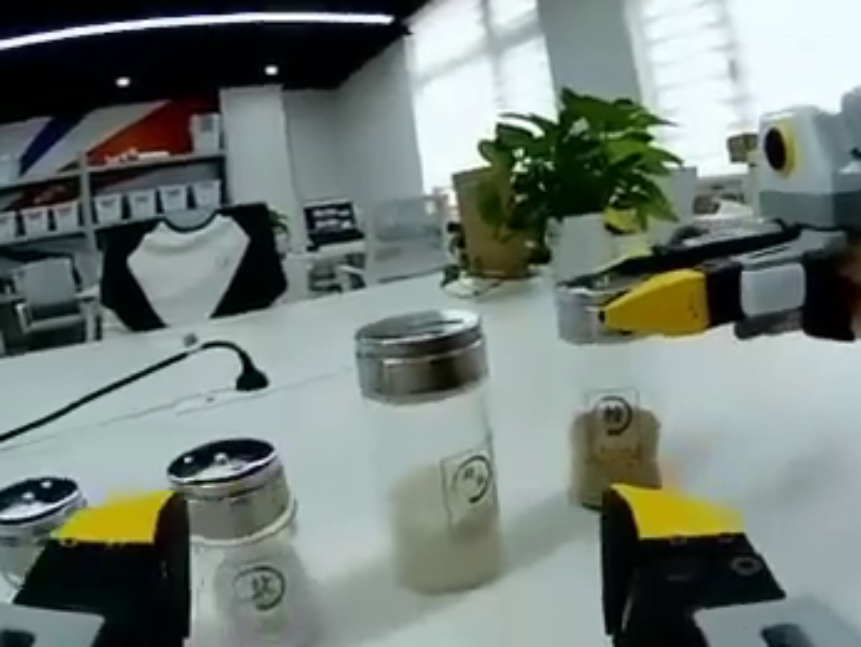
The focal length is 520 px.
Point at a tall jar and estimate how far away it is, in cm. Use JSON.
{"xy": [419, 359], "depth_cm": 19.8}
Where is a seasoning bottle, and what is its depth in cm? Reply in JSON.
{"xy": [230, 481], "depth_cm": 16.4}
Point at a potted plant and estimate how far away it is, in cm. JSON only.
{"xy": [586, 172], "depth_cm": 87.9}
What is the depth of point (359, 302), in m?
1.11
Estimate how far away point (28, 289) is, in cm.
374.5
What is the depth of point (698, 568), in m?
0.07
